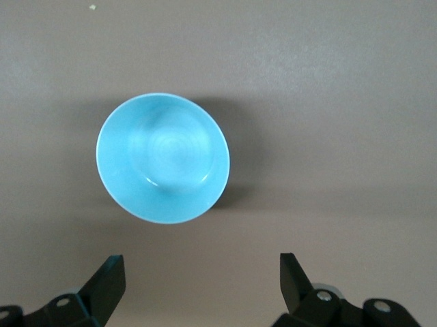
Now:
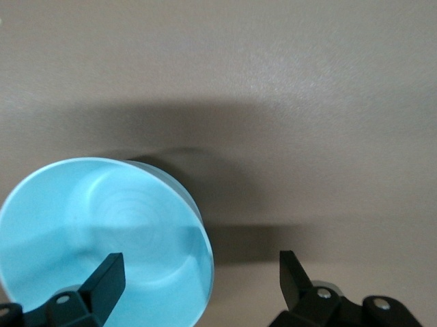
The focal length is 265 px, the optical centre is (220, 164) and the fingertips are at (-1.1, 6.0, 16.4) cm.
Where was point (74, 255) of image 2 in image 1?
[133, 168]
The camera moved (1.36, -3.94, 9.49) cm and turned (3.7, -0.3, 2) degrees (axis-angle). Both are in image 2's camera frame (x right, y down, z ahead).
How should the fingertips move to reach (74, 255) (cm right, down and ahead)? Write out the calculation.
In image 1: (133, 168)
Lens distortion: small
Corrected for the turn = (133, 168) rotated by (-3.7, 0.3, -2) degrees = (135, 188)
Parallax in y = 188 - 255 = -67 px
Pixels from centre = 188 - 164 = 24 px
Depth = (focal length × move down - pixels from centre × move ahead) / parallax = (265 × (-3.94) - 24 × 9.49) / (-67) = (-1044.1 - 227.76) / (-67) = -1271.86 / (-67) = 19.0 cm
Right of the camera ≈ -10.6 cm
Down from the camera ≈ 6.6 cm
Offset = (right, down, depth) - fingertips = (-10.6, 6.6, 19.0) - (-1.1, 6.0, 16.4) = (-9.5, 0.6, 2.6) cm
Between the fingers? no
